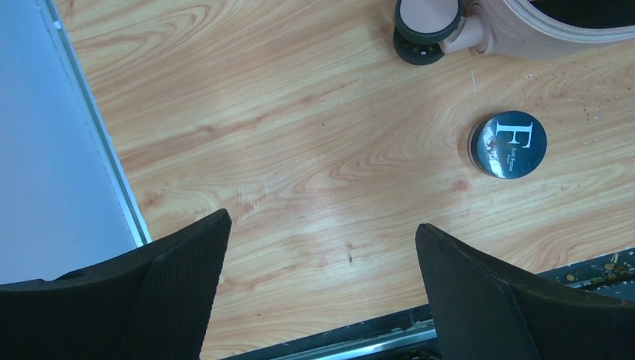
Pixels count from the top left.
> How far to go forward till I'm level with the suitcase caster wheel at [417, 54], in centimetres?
About 20cm along the axis.
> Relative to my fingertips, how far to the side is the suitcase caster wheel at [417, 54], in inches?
Estimate: 3in right.
